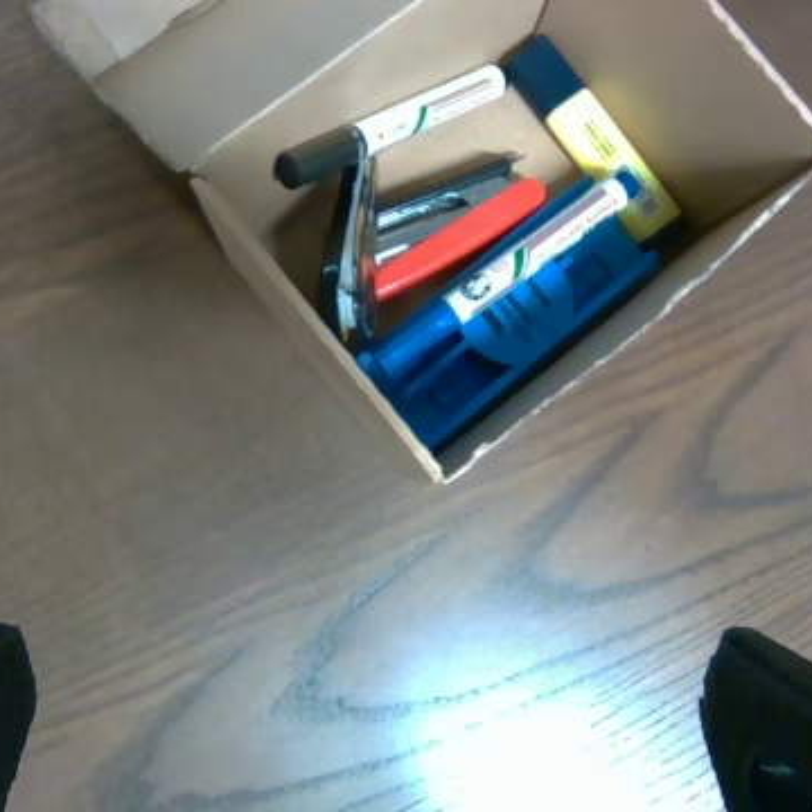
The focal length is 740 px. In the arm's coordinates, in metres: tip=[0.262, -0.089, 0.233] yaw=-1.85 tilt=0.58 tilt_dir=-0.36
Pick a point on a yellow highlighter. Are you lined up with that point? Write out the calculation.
Yellow highlighter: pixel (553, 91)
Spot straight below the gripper: (330, 546)
Error right in the picture: about 0.103 m
Error up in the picture: about 0.215 m
Picture right, in the arm's axes = (cos(yaw), sin(yaw)) = (cos(-1.85), sin(-1.85)) = (-0.276, -0.961)
Picture up, in the arm's axes = (-sin(yaw), cos(yaw)) = (0.961, -0.276)
Move = error right * picture right + error up * picture up = 0.103 * (-0.276, -0.961) + 0.215 * (0.961, -0.276) = (0.178, -0.158) m
Goal = tip + move = (0.262, -0.089) + (0.178, -0.158) = (0.440, -0.247) m
Distance to move = sqrt(0.178^2 + (-0.158)^2) = 0.238 m
Lined up (within 0.02 m)? 0.238 >= 0.02, so no
